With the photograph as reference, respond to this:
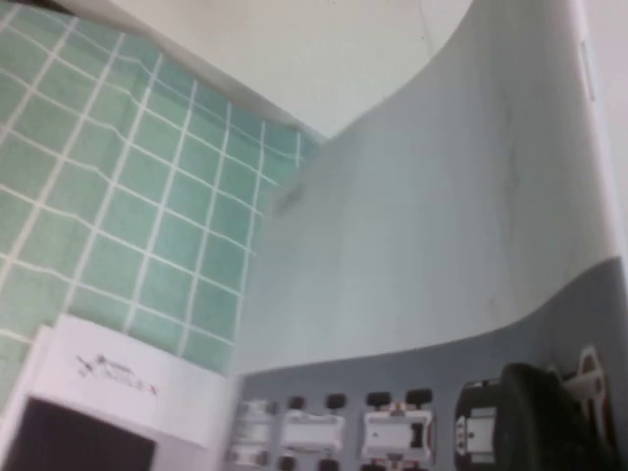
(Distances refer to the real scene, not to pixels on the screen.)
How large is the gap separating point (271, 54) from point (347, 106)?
12.5cm

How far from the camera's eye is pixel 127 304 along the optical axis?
0.427 meters

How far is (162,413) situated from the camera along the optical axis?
1.298ft

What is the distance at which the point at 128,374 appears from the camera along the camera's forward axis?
39.6 centimetres

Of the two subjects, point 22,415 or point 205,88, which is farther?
point 205,88

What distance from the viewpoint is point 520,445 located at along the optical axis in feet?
0.313

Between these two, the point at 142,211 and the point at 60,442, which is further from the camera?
the point at 142,211

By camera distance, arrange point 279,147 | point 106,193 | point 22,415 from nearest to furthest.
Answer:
point 22,415
point 106,193
point 279,147

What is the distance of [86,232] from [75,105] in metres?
0.129

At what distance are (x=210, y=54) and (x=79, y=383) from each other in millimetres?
432

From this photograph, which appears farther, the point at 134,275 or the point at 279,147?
the point at 279,147

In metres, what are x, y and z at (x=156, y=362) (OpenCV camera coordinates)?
(-0.104, 0.084, 0.414)

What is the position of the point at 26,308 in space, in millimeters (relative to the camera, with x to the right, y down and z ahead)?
(-177, 42, 380)

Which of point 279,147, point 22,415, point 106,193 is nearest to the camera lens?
point 22,415

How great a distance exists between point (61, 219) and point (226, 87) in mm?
289

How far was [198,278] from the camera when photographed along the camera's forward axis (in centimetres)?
48.3

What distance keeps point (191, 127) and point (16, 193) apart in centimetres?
20.2

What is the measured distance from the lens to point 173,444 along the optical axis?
0.388 m

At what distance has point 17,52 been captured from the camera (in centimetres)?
49.9

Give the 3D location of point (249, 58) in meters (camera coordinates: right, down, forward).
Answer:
(-0.069, -0.225, 0.726)

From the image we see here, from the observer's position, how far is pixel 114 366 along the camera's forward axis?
0.393m

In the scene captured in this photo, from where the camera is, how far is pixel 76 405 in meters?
0.364

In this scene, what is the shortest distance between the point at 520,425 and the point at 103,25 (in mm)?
603
